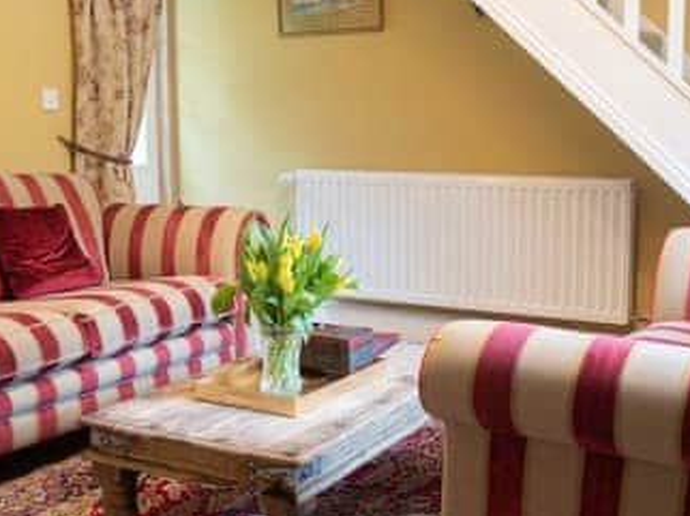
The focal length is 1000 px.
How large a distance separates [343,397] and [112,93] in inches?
110

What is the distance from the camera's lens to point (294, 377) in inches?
99.9

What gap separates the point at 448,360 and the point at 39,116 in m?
3.28

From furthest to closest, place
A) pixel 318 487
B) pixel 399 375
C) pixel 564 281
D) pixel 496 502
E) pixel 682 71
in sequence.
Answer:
pixel 564 281, pixel 682 71, pixel 399 375, pixel 318 487, pixel 496 502

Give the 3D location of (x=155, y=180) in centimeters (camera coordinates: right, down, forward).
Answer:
(-109, -44, 578)

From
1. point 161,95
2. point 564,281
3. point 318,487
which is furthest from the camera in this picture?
point 161,95

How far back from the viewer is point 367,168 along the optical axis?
16.7ft

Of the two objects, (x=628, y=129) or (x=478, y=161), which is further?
(x=478, y=161)

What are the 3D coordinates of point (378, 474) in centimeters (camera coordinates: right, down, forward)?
(10, 68, 314)

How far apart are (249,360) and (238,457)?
2.01 ft

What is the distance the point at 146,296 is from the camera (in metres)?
3.57

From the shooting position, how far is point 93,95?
4749mm

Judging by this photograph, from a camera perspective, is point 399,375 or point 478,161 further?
point 478,161

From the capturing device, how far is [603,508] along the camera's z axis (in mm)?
1780

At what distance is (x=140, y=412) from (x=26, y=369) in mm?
822

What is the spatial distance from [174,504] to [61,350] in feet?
2.19

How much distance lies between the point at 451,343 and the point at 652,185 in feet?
9.23

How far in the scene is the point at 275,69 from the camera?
533 cm

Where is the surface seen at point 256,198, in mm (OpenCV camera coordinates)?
(-488, -330, 5501)

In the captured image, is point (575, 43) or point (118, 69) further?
point (118, 69)

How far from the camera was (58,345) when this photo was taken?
320 centimetres

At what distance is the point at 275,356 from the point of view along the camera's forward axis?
2503 millimetres

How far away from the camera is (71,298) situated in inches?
140
